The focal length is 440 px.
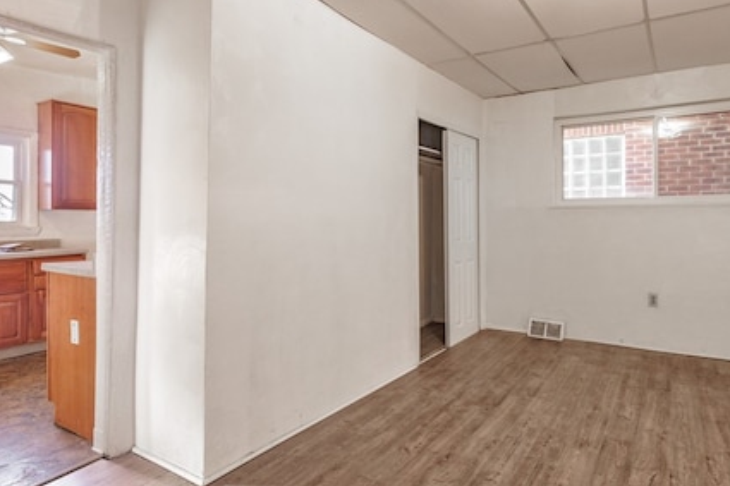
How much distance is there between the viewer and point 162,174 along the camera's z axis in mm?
2421

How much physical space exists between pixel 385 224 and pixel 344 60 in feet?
3.84

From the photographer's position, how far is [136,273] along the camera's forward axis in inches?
101

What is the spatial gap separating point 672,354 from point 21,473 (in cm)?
454

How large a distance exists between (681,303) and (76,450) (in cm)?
447

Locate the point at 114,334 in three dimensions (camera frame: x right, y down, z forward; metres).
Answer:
(-1.25, 0.46, 2.53)

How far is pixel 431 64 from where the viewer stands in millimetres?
3680

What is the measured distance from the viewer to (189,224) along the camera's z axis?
90.1 inches

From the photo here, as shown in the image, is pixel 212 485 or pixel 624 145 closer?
pixel 212 485

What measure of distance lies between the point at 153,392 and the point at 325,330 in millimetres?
924

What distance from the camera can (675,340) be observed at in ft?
12.1

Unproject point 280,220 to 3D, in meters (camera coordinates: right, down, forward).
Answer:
(-0.44, -0.13, 2.55)

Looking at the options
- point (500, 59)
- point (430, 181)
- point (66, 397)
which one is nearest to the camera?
point (66, 397)

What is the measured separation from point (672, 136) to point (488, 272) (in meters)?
2.25

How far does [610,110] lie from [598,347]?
2287mm

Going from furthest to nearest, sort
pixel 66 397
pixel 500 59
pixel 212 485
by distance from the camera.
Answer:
pixel 500 59 > pixel 66 397 > pixel 212 485

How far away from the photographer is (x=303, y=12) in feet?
8.56

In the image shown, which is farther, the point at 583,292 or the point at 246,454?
the point at 583,292

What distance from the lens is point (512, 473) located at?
2139 mm

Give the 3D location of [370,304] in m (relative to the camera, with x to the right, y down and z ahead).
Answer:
(0.06, 0.43, 3.20)

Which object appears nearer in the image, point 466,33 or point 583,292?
point 466,33

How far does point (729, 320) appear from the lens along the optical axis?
11.2 ft

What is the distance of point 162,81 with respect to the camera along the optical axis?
241 cm
